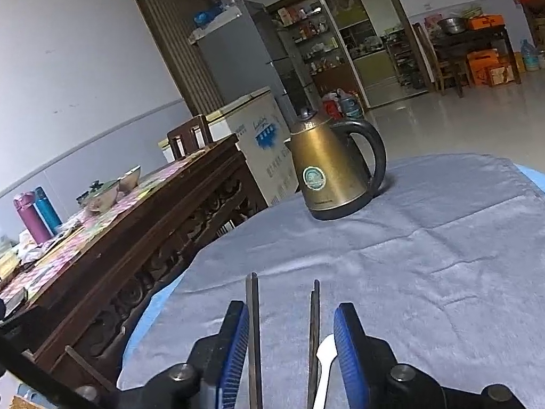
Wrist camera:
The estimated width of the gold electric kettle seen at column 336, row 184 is 191 mm.
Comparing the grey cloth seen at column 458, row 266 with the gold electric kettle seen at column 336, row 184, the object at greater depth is the gold electric kettle.
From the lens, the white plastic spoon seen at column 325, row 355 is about 373 mm away.
